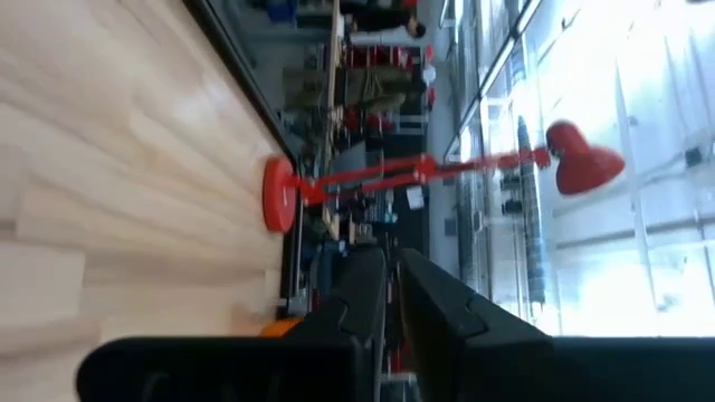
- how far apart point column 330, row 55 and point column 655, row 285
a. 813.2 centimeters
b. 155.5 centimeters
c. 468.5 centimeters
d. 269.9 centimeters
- d
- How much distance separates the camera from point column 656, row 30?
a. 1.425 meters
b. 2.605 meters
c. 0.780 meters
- b
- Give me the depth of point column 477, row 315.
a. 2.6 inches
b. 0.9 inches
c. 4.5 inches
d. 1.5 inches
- a
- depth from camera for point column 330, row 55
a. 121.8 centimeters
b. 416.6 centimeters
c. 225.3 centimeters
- c
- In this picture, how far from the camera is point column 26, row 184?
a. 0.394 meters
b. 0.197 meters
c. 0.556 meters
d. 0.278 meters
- b
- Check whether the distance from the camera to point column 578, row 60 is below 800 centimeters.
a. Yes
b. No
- a
